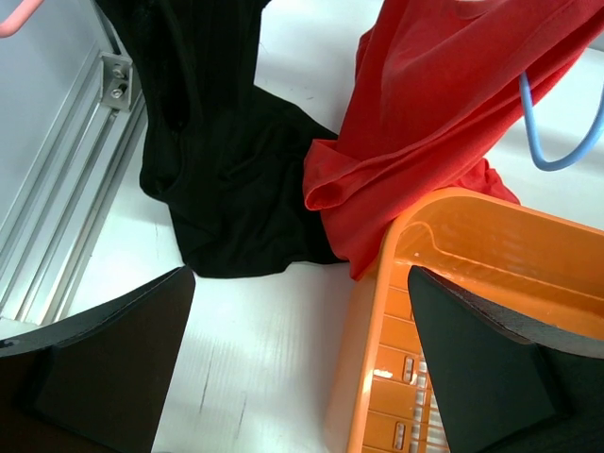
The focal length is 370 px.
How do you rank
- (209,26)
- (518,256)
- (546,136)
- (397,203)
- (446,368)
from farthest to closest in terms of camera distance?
(546,136) → (518,256) → (209,26) → (397,203) → (446,368)

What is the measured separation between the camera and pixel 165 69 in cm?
25.7

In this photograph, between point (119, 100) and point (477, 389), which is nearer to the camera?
point (477, 389)

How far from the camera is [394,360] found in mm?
381

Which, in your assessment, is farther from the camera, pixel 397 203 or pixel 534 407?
pixel 397 203

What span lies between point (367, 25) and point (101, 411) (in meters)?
0.623

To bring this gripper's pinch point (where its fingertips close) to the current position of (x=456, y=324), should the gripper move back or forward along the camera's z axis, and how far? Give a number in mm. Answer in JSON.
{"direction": "back", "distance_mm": 45}

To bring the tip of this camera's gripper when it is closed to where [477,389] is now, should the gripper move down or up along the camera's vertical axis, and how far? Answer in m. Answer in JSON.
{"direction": "down", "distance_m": 0.022}

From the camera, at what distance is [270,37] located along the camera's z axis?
531mm

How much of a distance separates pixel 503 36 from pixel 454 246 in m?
0.240

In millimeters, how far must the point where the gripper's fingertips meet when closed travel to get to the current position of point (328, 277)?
274

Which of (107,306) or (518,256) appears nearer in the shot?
(107,306)

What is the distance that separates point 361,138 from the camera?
14.98 inches

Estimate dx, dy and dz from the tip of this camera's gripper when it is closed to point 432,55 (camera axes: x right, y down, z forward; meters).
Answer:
(0.075, -0.118, 0.060)

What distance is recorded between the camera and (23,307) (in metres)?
0.330

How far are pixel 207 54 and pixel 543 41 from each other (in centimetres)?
25.9

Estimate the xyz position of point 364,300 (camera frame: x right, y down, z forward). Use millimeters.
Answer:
(47, 53, 289)

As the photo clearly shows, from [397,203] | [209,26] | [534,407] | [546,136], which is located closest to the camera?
[534,407]

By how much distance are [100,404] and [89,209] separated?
13.34 inches

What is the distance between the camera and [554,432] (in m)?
0.066

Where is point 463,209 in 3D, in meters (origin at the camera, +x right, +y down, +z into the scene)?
(0.131, -0.019, 0.302)

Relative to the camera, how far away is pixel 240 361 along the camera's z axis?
0.377 m

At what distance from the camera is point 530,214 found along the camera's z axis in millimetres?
294

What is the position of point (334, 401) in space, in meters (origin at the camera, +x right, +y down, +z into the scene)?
(0.027, 0.147, 0.320)

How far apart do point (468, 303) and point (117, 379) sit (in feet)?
0.310

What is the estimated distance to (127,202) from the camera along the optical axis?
41.5cm

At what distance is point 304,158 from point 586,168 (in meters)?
0.428
